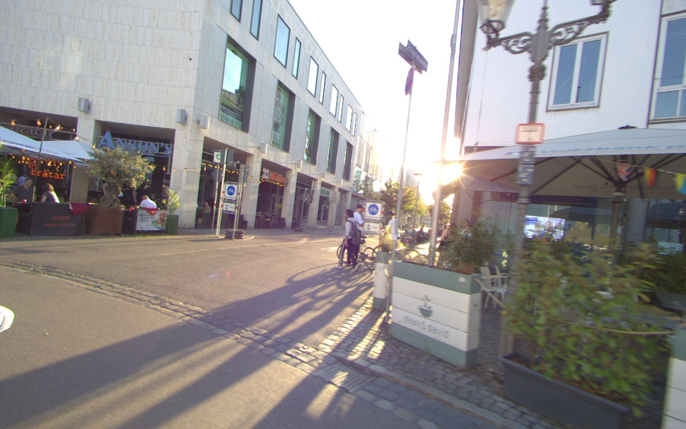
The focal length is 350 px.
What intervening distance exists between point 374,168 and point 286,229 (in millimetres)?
42459

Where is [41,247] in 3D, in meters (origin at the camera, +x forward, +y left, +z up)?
(8.11, 6.97, -0.51)

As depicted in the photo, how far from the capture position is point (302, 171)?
27.5m

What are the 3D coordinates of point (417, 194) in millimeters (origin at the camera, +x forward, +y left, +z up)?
(21371, -4447, 1719)

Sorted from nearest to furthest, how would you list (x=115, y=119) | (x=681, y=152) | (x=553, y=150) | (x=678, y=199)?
(x=681, y=152), (x=553, y=150), (x=678, y=199), (x=115, y=119)

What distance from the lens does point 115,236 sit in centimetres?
1108

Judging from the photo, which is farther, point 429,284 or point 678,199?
point 678,199

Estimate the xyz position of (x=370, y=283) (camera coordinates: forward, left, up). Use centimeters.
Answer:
(859, -63, -139)

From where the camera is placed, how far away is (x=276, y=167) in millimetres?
25642

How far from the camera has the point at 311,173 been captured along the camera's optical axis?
2924 cm

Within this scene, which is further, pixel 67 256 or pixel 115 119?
pixel 115 119

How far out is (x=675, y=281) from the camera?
653 cm

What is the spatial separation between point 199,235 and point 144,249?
5152mm

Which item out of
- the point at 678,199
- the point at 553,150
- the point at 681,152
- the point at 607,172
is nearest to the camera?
the point at 681,152

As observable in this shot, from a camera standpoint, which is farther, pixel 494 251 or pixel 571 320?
pixel 494 251

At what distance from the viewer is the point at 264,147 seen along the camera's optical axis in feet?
68.2

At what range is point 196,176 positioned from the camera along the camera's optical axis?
16105 millimetres

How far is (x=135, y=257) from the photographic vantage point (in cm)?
810

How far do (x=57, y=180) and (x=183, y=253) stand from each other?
17508 mm

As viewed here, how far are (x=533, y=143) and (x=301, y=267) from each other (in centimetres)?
708

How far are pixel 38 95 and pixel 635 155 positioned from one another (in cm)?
2080

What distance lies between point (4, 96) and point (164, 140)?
6355 millimetres

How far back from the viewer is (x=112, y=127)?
56.2ft
